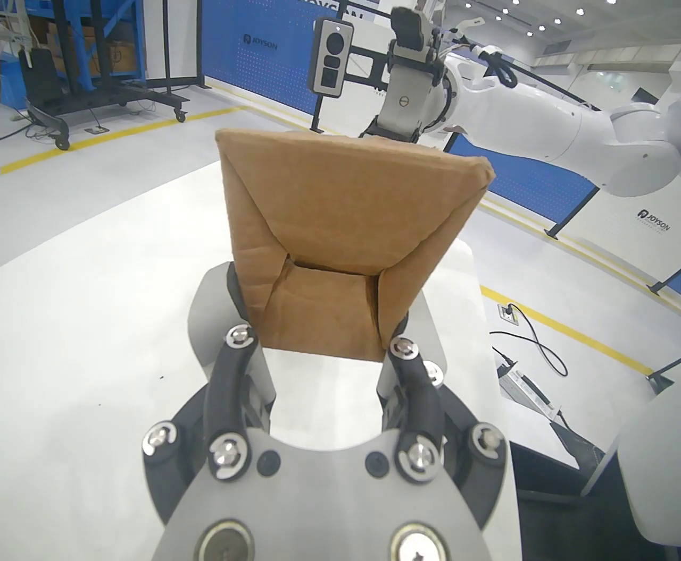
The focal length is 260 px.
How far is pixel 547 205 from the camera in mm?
2539

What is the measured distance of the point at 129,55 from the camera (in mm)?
2018

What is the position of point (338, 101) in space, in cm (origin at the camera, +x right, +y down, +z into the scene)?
(13.7, -190.1, 256.3)

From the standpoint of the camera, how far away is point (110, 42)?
1813 millimetres

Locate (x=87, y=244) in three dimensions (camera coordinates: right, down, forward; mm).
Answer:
(-285, -50, 290)

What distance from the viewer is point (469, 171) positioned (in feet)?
0.22

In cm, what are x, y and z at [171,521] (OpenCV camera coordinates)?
(-3.2, 4.9, 4.9)

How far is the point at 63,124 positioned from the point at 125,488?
209.7 cm

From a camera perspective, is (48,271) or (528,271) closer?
(48,271)

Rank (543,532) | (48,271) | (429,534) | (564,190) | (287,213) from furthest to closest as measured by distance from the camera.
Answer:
(564,190) > (543,532) > (48,271) > (287,213) > (429,534)

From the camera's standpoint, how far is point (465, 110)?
279 mm

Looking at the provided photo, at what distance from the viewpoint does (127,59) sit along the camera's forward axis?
79.62 inches

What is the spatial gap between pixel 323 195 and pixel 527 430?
828 mm

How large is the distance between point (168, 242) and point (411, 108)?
0.32 m

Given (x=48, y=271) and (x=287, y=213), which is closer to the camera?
(x=287, y=213)

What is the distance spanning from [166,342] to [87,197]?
1451mm

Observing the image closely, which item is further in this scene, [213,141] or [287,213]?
[213,141]

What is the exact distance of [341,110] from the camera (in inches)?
102.53

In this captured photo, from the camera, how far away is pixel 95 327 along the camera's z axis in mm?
233

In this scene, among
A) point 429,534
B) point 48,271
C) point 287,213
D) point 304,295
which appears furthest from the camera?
point 48,271

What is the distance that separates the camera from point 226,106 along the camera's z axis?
2.65m

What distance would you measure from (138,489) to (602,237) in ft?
13.31

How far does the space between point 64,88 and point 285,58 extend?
1.94 m
